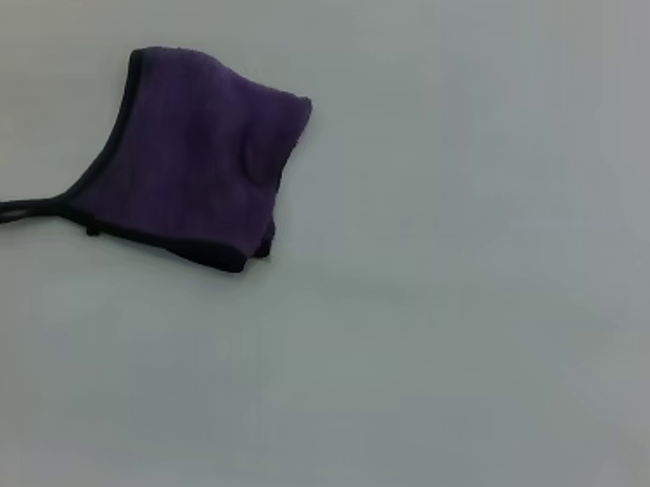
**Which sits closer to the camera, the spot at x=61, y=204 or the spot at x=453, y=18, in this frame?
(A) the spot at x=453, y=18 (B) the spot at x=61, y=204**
(B)

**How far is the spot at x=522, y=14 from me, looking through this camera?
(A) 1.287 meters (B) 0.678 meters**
(B)

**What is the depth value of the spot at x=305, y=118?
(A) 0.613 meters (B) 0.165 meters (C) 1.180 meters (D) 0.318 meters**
(A)

